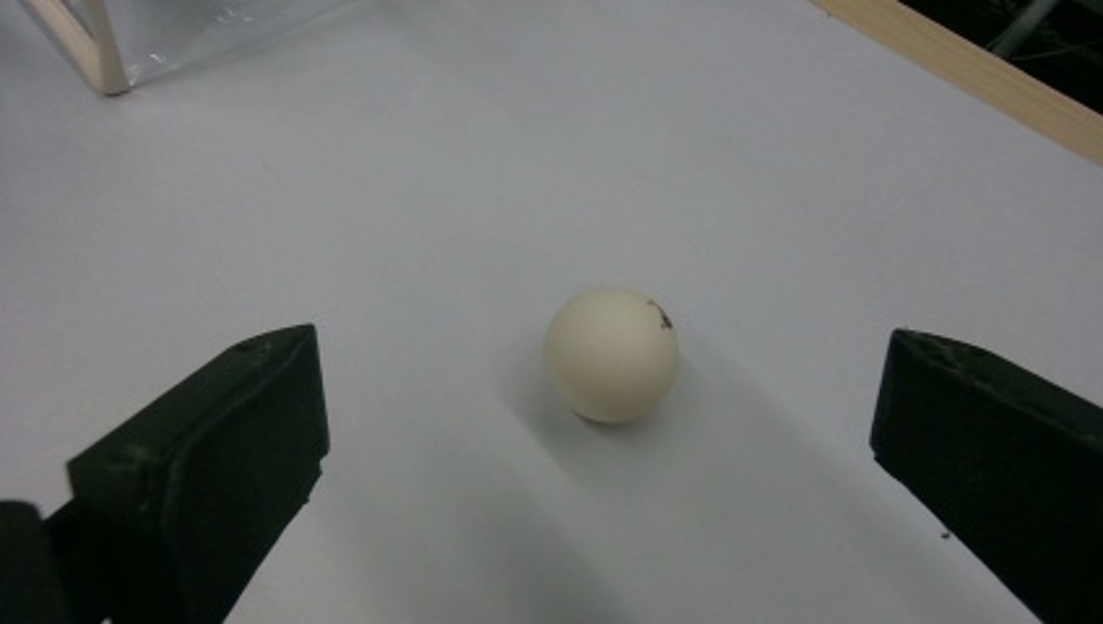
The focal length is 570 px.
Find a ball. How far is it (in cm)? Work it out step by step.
Location: (612, 354)
Edge pixels: (544, 354), (680, 354)
Apparent span = 680 - 544 = 136 px
Physical span ≈ 3.8 cm
Depth = focal length × physical span / apparent span = 570 × 3.8 / 136 = 15.9 cm
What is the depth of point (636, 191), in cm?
22.9
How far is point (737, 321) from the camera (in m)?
0.20
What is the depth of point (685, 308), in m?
0.20
